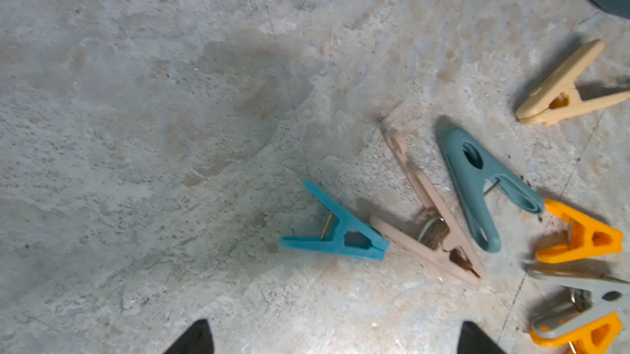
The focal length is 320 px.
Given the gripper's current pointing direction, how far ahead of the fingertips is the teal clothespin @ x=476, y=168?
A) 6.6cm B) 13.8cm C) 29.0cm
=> A
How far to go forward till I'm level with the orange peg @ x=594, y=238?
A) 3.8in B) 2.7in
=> B
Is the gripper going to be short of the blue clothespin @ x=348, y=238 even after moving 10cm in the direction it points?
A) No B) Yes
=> A
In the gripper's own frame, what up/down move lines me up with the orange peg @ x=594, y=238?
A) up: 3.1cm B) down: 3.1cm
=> B
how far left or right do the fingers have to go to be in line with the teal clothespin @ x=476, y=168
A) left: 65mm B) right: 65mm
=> B
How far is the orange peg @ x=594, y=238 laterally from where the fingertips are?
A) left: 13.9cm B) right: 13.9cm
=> B
